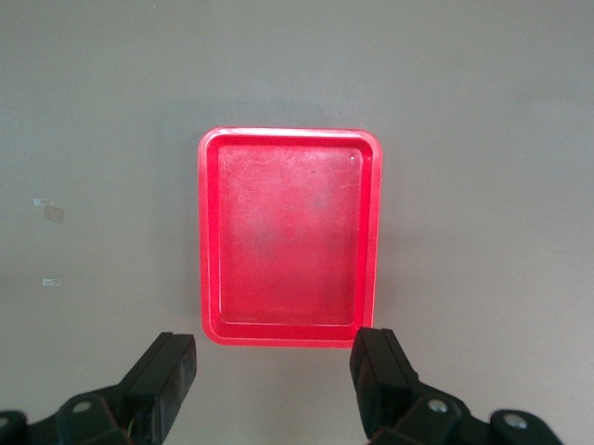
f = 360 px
Tell me the width of the red tray in the real world.
(A) 51 centimeters (B) 26 centimeters
=> B
